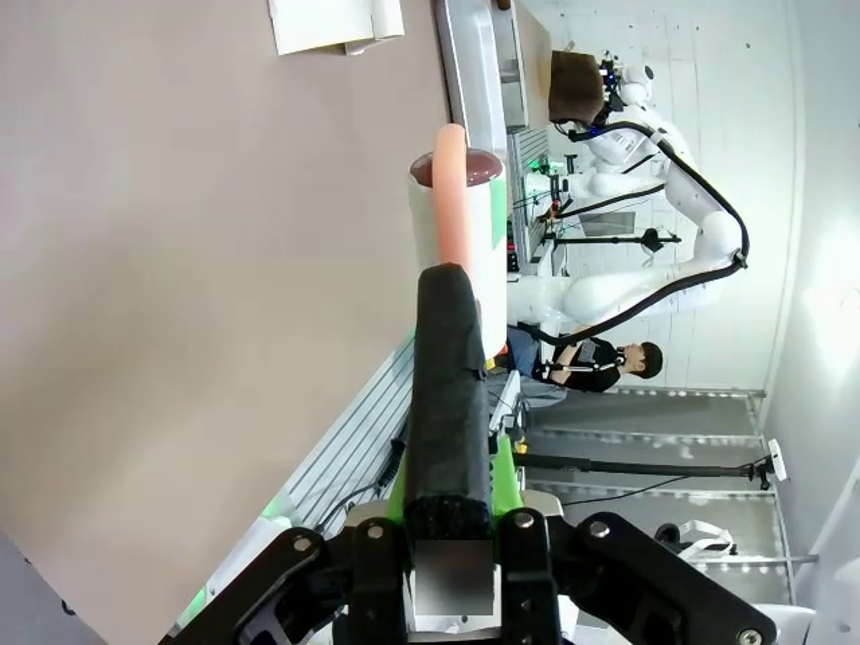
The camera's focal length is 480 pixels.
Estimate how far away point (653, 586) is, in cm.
8.0
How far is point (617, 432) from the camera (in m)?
3.96
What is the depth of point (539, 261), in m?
2.43
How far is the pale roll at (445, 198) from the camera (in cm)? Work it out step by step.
Real size ≈ 1.3 cm
Edges: (433, 199), (467, 197)
Apparent size = √((467 - 433)² + (199 - 197)²) = 34 px
Distance from the camera = focal length · real size / apparent size = 480 · 1.3 / 34 = 18.4 cm
